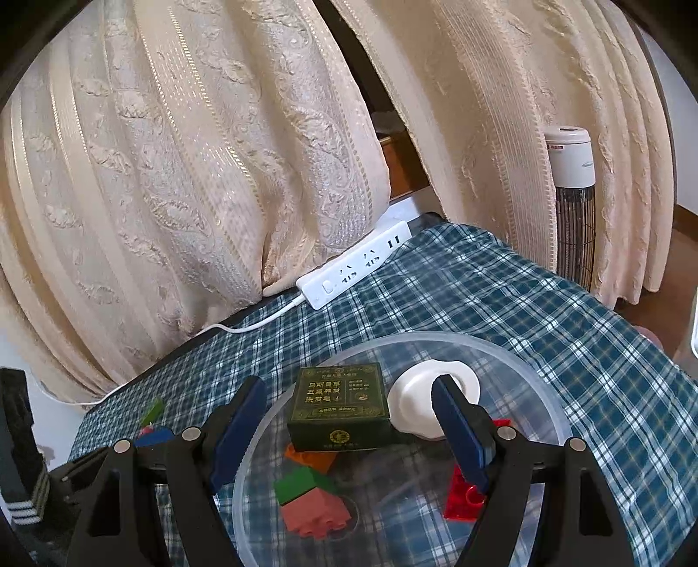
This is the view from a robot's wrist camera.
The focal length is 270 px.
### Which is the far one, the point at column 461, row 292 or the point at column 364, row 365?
The point at column 461, row 292

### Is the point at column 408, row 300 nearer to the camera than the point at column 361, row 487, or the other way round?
The point at column 361, row 487

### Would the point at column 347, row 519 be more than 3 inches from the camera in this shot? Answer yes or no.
Yes

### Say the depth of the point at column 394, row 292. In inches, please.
12.9 inches

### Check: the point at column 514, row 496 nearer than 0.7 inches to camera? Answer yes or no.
No

